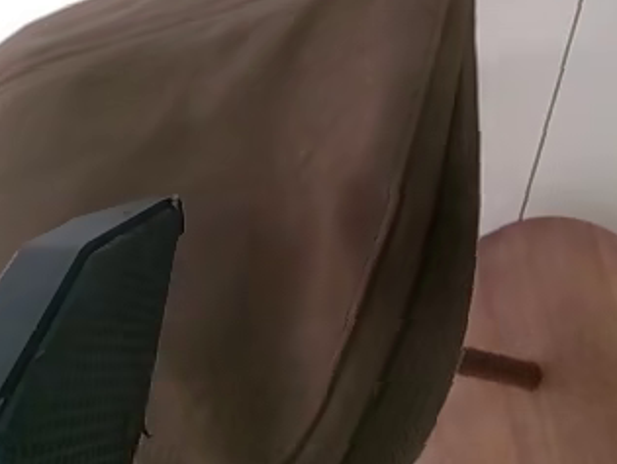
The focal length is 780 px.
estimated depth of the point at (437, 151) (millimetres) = 116
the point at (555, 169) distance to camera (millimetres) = 354
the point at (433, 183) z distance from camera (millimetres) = 116
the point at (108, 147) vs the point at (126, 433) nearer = point at (126, 433)
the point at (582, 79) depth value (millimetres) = 356
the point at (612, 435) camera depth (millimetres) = 295
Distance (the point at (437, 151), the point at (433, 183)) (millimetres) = 5
